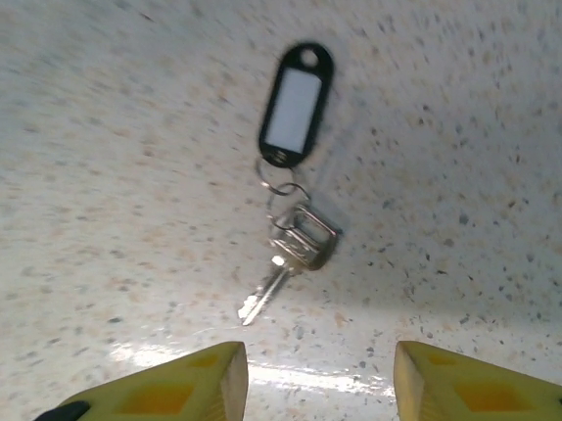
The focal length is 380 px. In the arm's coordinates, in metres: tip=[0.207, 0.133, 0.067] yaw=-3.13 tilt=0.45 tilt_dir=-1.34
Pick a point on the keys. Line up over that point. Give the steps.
Keys: pixel (292, 250)
Spot straight below the gripper: (335, 305)
Offset right in the picture ≈ -0.017 m
Offset up in the picture ≈ 0.022 m
Picture right, in the arm's axes = (cos(yaw), sin(yaw)) = (cos(-3.13), sin(-3.13)) = (-1.000, -0.012)
Picture up, in the arm's axes = (-sin(yaw), cos(yaw)) = (0.012, -1.000)
Move = offset right × picture right + offset up × picture up = -0.017 × (-1.000, -0.012) + 0.022 × (0.012, -1.000) = (0.017, -0.022) m
New position = tip + move = (0.207, 0.133) + (0.017, -0.022) = (0.224, 0.111) m
Length of the move = √(0.017² + (-0.022)²) = 0.028 m
Lined up before the move (within 0.02 m)? 0.028 ≥ 0.02, so no
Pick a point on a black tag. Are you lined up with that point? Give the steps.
Black tag: pixel (294, 108)
Spot straight below the gripper: (335, 305)
Offset right in the picture ≈ -0.014 m
Offset up in the picture ≈ 0.077 m
Picture right, in the arm's axes = (cos(yaw), sin(yaw)) = (cos(-3.13), sin(-3.13)) = (-1.000, -0.012)
Picture up, in the arm's axes = (-sin(yaw), cos(yaw)) = (0.012, -1.000)
Move = offset right × picture right + offset up × picture up = -0.014 × (-1.000, -0.012) + 0.077 × (0.012, -1.000) = (0.015, -0.077) m
New position = tip + move = (0.207, 0.133) + (0.015, -0.077) = (0.222, 0.056) m
Length of the move = √(0.015² + (-0.077)²) = 0.078 m
Lined up (within 0.02 m)? 0.078 ≥ 0.02, so no
